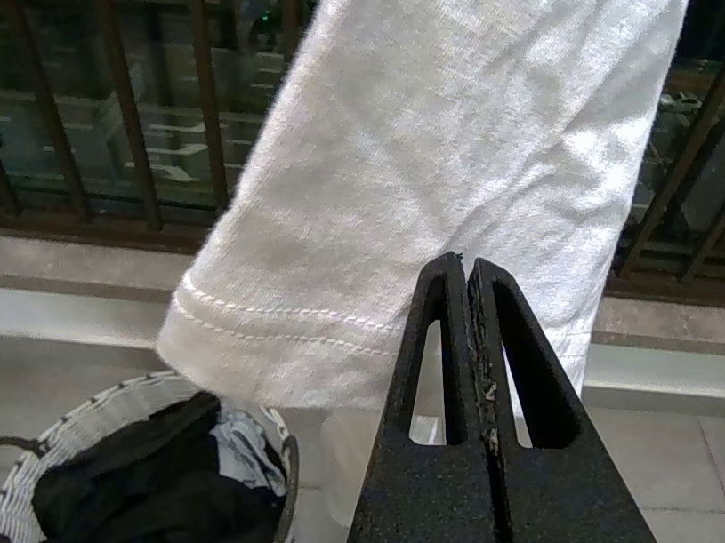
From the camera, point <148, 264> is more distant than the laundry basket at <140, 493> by 0.34 meters.
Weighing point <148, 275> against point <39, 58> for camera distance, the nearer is point <39, 58>.
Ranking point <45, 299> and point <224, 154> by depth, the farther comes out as point <45, 299>.
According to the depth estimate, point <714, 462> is 1.13 meters from the camera.
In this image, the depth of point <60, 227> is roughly 1.09 meters.
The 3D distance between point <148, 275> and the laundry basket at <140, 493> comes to 0.44 meters.
